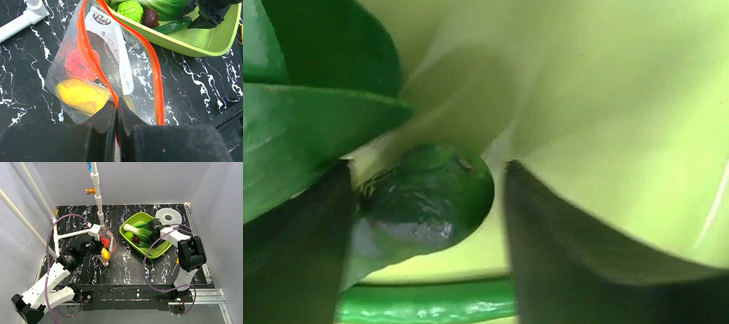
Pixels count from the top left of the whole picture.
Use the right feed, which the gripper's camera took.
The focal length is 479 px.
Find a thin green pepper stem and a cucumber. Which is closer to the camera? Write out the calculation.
Thin green pepper stem: pixel (428, 303), depth ≈ 19.0 cm
Cucumber: pixel (438, 192), depth ≈ 12.7 cm
Compare the depths: 12.7 < 19.0
Closer to the camera: cucumber
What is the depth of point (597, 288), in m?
0.06
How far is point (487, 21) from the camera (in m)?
0.13
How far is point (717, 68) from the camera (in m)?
0.12
